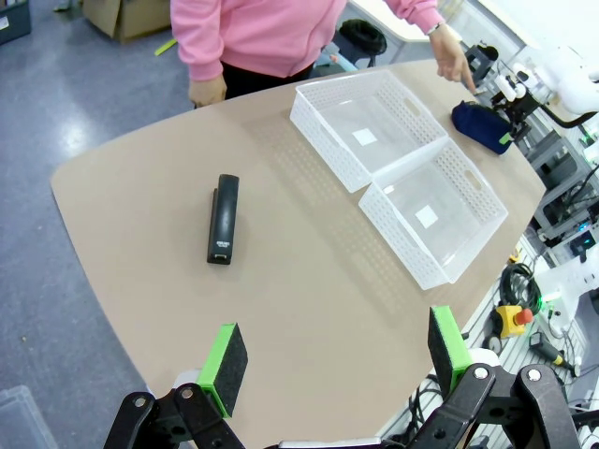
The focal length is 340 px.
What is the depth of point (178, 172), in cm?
49.7
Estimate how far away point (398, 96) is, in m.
0.722
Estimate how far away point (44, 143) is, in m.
1.331
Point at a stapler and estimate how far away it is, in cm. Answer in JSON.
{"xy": [224, 217], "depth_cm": 43.5}
